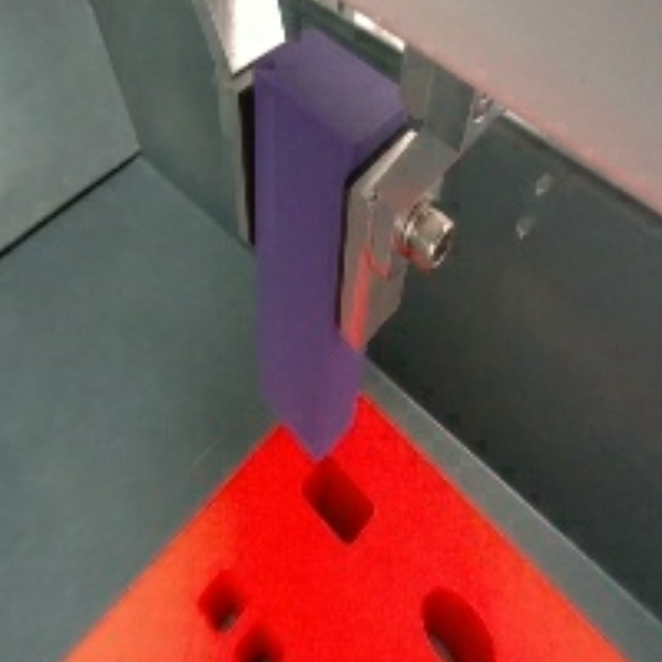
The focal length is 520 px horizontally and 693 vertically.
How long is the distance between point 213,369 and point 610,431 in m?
0.25

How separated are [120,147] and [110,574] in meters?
0.29

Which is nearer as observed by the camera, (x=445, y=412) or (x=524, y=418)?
(x=524, y=418)

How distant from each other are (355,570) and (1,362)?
271mm

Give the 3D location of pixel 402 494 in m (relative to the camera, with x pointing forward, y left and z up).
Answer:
(0.276, -0.038, -0.066)

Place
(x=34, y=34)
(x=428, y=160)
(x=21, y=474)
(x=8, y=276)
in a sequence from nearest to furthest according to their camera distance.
(x=428, y=160)
(x=21, y=474)
(x=8, y=276)
(x=34, y=34)

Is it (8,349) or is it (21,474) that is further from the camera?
(8,349)

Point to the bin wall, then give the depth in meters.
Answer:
[11, 137], 0.399 meters

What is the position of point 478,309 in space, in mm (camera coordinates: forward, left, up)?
(322, -89, 9)

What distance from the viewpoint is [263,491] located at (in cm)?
26.8

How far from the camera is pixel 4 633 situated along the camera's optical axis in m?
0.26

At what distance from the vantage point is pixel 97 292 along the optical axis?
384 millimetres

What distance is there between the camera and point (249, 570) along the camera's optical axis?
0.25 m

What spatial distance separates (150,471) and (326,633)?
14.5 centimetres

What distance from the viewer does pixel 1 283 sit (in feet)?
1.24

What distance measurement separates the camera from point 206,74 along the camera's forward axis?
392 millimetres

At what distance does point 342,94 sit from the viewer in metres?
0.13

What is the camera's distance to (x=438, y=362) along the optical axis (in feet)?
1.14
